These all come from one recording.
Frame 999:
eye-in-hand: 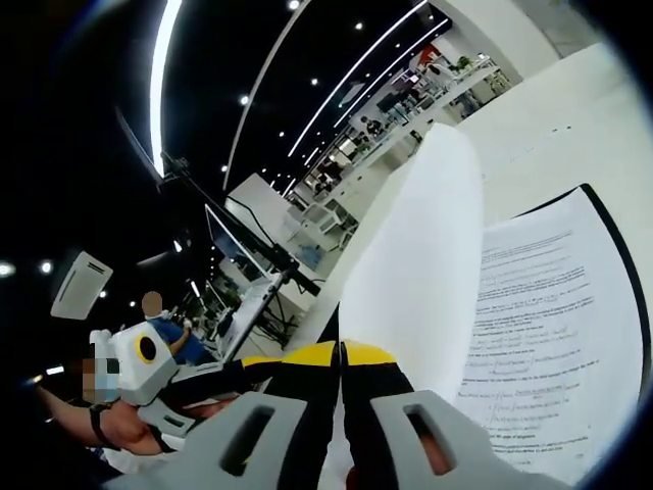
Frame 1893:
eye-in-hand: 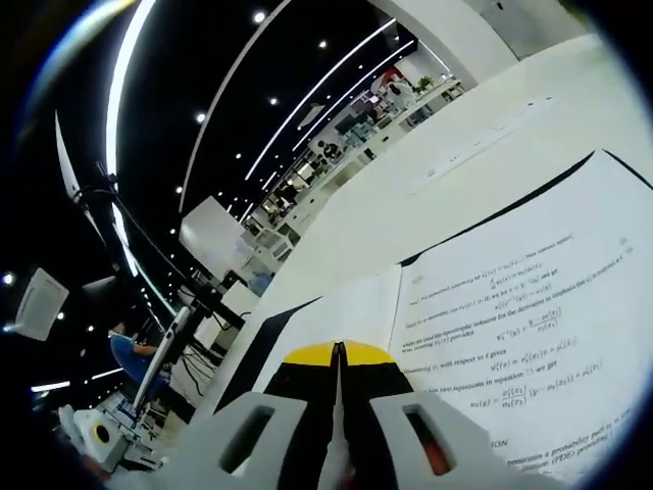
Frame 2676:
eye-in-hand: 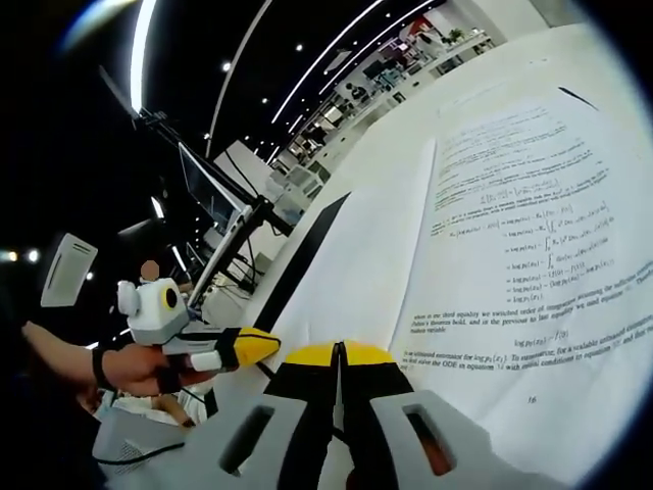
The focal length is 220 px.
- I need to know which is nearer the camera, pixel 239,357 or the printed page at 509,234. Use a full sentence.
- Between pixel 239,357 and the printed page at 509,234, the one closer to the camera is the printed page at 509,234.
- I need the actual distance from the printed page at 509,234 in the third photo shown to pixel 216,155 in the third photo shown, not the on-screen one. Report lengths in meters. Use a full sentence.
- The estimated distance from pixel 216,155 in the third photo shown to the printed page at 509,234 in the third photo shown is 5.36 metres.
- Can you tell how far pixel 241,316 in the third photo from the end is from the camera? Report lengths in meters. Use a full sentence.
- Relative to the camera, pixel 241,316 in the third photo from the end sits at a depth of 0.58 metres.
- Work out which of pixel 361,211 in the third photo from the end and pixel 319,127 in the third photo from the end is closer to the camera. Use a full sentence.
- Comparing pixel 361,211 in the third photo from the end and pixel 319,127 in the third photo from the end, the smaller distance from the camera belongs to pixel 361,211 in the third photo from the end.
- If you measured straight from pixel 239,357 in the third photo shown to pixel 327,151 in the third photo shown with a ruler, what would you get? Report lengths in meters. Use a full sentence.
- Pixel 239,357 in the third photo shown and pixel 327,151 in the third photo shown sit about 2.84 metres from each other.
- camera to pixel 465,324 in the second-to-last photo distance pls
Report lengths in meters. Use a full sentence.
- The z-distance from the camera to pixel 465,324 in the second-to-last photo is 0.09 metres.
